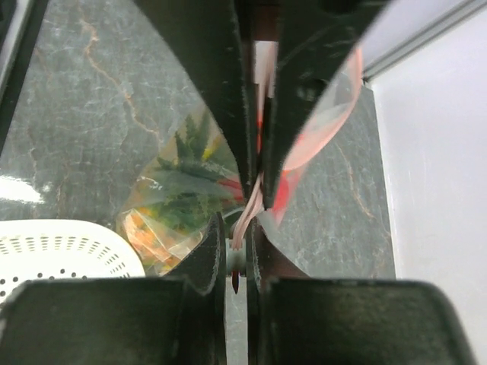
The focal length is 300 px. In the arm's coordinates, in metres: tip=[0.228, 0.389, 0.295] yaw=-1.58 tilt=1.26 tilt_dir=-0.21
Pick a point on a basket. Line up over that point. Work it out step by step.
Basket: pixel (39, 249)
Going straight down, the gripper lands at: (238, 224)
Error right in the picture ~ -0.093 m
Error up in the picture ~ 0.008 m, after correcting for the viewing angle (in raw pixels, the point is below the landing spot)
Picture right, in the arm's axes = (cos(yaw), sin(yaw)) = (cos(-1.58), sin(-1.58)) = (-0.009, -1.000)
Picture up, in the arm's axes = (-sin(yaw), cos(yaw)) = (1.000, -0.009)
Move = error right * picture right + error up * picture up = -0.093 * (-0.009, -1.000) + 0.008 * (1.000, -0.009) = (0.009, 0.093) m
New position = tip + move = (0.228, 0.389) + (0.009, 0.093) = (0.237, 0.482) m
Length of the move = sqrt(0.009**2 + 0.093**2) = 0.093 m
Lined up to begin with (within 0.02 m)? 0.093 >= 0.02, so no
